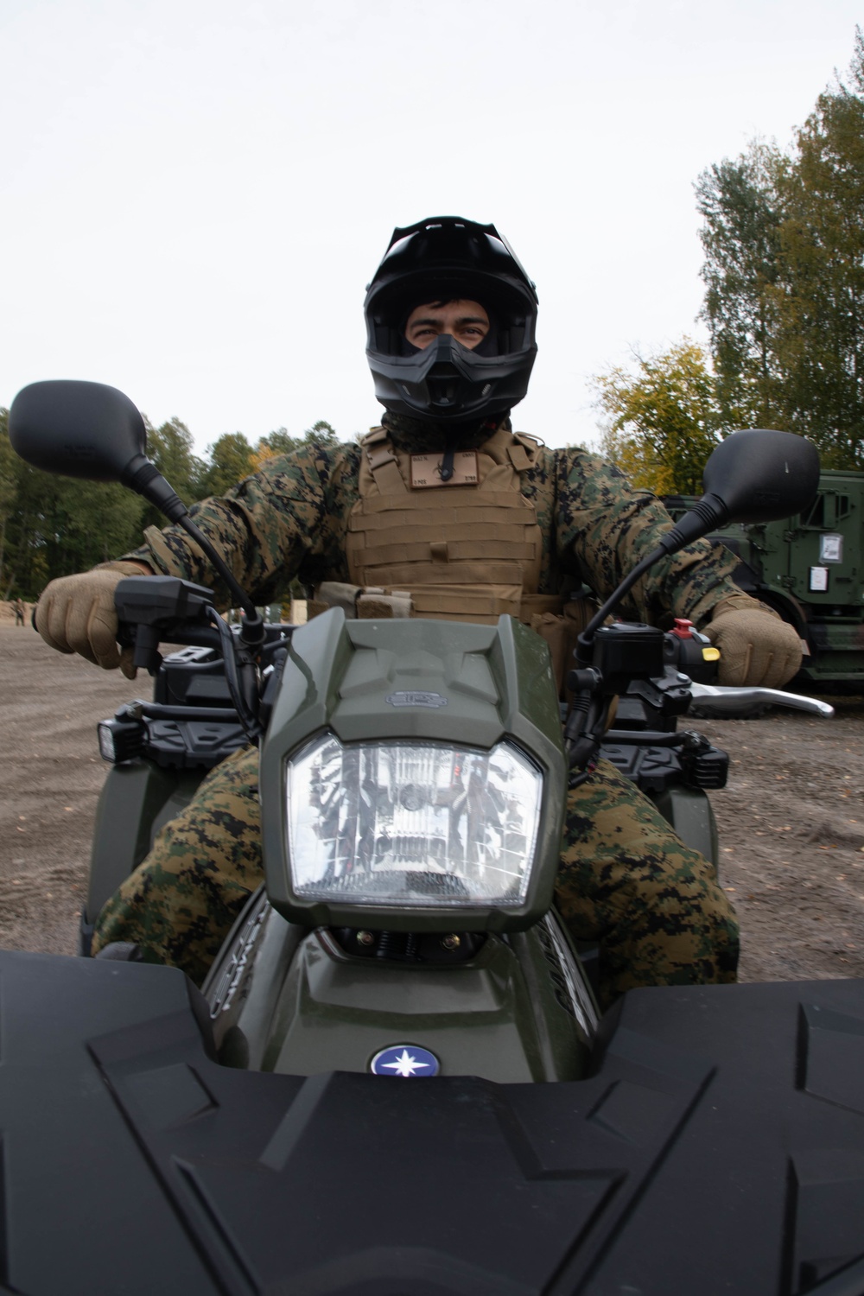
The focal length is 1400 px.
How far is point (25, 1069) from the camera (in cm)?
107.7
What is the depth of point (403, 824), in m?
1.193
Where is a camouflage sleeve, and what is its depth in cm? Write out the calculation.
Pixel: (258, 525)
Edge pixels: (165, 574), (349, 476)
Apparent size = √((349 − 165)² + (574 − 476)²) = 208 px
Physical size ≈ 30.5 cm
Distance from the camera = focal length × physical size / apparent size = 1400 × 30.5 / 208 = 205.3 cm
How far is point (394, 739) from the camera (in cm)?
120.7
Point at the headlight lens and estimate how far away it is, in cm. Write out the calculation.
Pixel: (412, 822)
Edge pixels: (288, 819), (536, 827)
Apparent size = √((536 − 288)² + (827 − 819)²) = 248 px
Physical size ≈ 21.3 cm
Distance from the camera = focal length × physical size / apparent size = 1400 × 21.3 / 248 = 120.2 cm
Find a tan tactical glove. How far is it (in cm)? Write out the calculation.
Pixel: (87, 614)
Edge pixels: (85, 572), (90, 660)
Apparent size = √((90 − 85)² + (660 − 572)²) = 88 px
Physical size ≈ 9.4 cm
Distance from the camera = focal length × physical size / apparent size = 1400 × 9.4 / 88 = 149.5 cm
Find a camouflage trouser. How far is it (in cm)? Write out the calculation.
Pixel: (591, 888)
Edge pixels: (135, 873), (726, 898)
Apparent size = √((726 − 135)² + (898 − 873)²) = 592 px
Physical size ≈ 66.5 cm
Distance from the camera = focal length × physical size / apparent size = 1400 × 66.5 / 592 = 157.3 cm
